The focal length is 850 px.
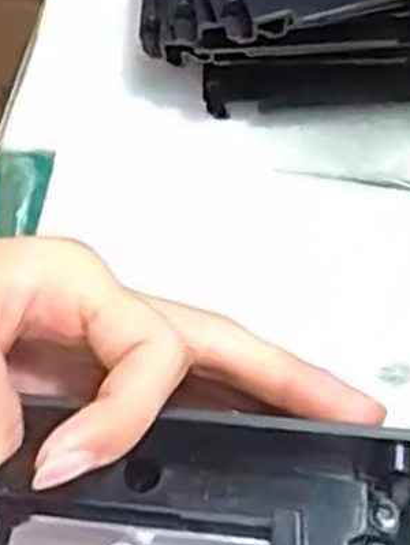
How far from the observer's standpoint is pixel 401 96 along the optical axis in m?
0.407

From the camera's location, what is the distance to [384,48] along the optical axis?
0.385 meters

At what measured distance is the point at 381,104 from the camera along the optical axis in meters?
0.407

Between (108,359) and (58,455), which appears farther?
(108,359)

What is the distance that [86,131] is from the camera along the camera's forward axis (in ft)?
2.163

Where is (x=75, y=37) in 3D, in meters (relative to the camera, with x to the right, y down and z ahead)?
(-0.095, -0.173, 0.620)

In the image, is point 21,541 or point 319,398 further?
point 21,541

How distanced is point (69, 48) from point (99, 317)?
0.447m

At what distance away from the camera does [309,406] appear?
0.225m

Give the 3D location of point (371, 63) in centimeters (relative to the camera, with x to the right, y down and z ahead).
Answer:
(7.9, -10.0, 39.3)

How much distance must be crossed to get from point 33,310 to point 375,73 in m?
0.235

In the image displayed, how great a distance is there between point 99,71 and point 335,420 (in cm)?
46.6

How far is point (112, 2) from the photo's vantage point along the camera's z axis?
1.938 feet

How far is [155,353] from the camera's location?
8.63 inches

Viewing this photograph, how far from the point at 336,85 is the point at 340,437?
0.754 ft

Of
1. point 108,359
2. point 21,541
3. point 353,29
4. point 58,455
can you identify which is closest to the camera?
point 58,455

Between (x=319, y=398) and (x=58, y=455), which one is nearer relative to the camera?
(x=58, y=455)

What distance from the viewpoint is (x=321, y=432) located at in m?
0.220

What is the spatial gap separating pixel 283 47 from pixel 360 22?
0.038 metres

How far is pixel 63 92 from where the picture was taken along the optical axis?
2.127ft

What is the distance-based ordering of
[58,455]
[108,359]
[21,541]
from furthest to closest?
[21,541] > [108,359] > [58,455]

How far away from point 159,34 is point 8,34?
58.7 cm

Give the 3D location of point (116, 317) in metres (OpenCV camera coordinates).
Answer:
(-0.023, 0.011, 0.225)
